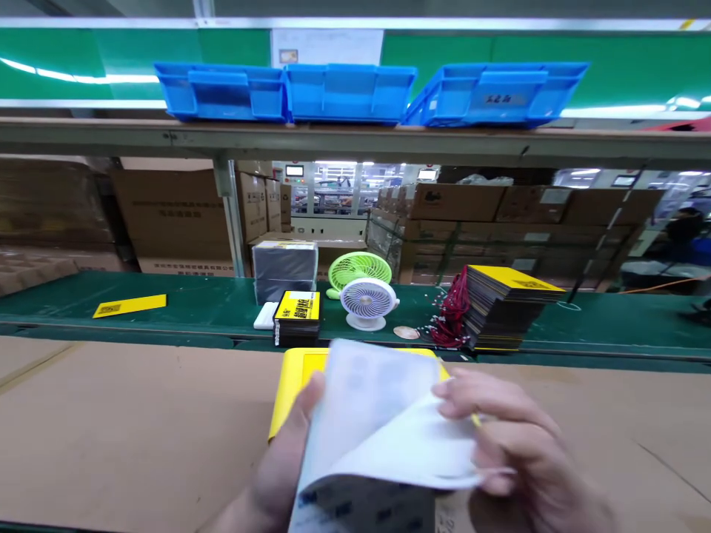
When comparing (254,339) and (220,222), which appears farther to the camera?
(220,222)

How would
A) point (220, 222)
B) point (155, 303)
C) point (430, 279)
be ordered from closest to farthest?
point (155, 303) < point (220, 222) < point (430, 279)

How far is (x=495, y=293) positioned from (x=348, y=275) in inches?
16.88

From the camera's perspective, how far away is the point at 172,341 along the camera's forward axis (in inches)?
21.98

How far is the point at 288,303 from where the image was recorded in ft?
1.994

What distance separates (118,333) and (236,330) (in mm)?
320

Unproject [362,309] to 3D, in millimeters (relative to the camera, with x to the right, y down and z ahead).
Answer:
(15, 156, 649)

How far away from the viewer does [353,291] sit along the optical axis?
0.646 metres

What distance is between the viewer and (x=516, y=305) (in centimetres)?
58.1

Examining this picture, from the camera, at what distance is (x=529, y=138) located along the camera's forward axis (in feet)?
1.805

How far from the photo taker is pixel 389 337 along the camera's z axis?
662mm

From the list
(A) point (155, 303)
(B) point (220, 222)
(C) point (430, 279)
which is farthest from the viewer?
(C) point (430, 279)

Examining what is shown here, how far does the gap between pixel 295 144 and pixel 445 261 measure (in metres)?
0.902

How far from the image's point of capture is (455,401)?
0.504 ft

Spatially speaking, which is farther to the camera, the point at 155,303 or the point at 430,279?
the point at 430,279

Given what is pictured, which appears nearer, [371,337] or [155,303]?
[371,337]

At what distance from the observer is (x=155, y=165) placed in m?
0.848

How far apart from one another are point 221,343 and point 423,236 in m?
0.927

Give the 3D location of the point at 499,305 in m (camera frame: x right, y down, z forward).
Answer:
(0.316, 0.117, 0.578)

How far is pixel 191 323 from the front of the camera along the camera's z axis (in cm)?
64.3

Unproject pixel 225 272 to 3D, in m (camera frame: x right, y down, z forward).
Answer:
(-0.647, 0.037, 1.081)

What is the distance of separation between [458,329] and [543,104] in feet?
2.157

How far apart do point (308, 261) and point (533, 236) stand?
3.408 feet
